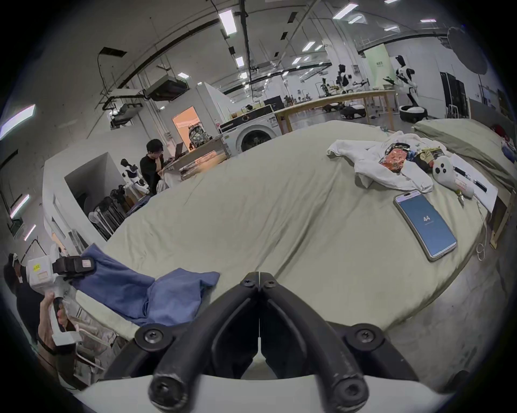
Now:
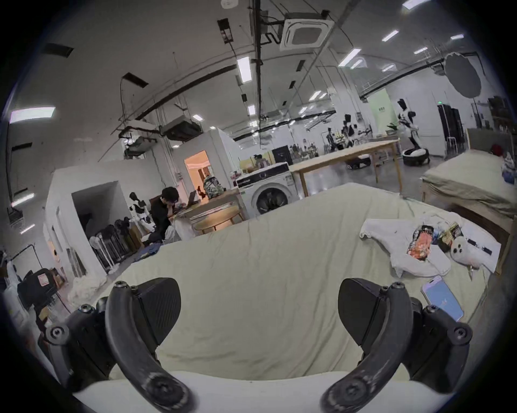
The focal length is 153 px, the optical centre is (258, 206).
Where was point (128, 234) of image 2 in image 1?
[125, 201]
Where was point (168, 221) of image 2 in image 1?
[158, 175]
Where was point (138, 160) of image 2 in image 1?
[125, 128]
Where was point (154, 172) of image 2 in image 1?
[143, 136]
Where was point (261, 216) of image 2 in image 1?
[241, 154]
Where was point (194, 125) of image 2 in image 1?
[179, 82]
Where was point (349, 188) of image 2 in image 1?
[330, 124]
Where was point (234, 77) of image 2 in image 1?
[219, 31]
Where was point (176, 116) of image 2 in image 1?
[160, 76]
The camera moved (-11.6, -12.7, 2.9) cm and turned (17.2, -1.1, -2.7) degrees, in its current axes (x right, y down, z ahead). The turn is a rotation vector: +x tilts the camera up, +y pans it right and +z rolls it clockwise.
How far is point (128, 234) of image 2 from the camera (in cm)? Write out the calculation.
In image 1: (125, 201)
Lens distortion: too large to triangulate
Estimated depth ≈ 360.7 cm
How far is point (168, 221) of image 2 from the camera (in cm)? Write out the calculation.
In image 1: (158, 175)
Lens distortion: too large to triangulate
Estimated depth ≈ 182.9 cm
